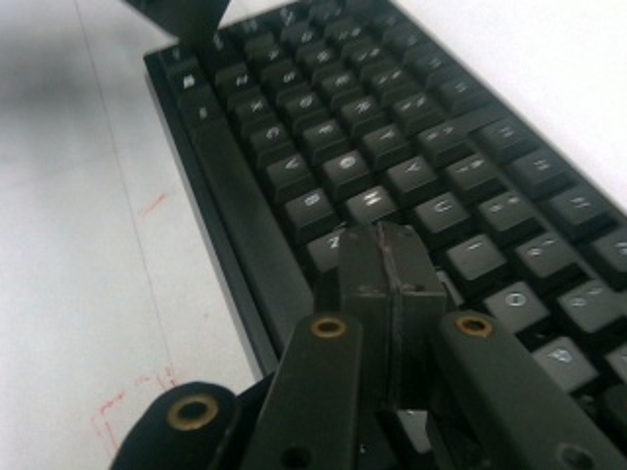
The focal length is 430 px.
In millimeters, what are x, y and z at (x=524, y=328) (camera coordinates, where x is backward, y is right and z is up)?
(-116, 59, -26)

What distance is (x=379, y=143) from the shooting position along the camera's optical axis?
158 millimetres

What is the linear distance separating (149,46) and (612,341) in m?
0.255

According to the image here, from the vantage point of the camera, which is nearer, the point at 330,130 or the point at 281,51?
the point at 330,130

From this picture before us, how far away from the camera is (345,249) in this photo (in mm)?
90

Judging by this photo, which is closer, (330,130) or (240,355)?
(240,355)

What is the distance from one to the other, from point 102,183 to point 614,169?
21.6 centimetres

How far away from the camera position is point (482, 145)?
0.157 metres

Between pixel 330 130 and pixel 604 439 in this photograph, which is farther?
pixel 330 130

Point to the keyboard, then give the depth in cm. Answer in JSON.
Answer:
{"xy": [469, 147], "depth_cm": 15.4}

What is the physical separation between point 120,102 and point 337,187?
0.134m

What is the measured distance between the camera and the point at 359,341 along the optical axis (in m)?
0.067

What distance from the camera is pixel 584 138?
0.177 metres

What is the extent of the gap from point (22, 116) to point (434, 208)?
208mm

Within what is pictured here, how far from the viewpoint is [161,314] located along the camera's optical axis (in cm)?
15.3

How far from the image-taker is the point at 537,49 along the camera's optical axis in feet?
0.691

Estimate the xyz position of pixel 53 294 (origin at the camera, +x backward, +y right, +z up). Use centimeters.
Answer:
(-16.2, -9.6, -2.2)

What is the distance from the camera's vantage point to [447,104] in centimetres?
16.8
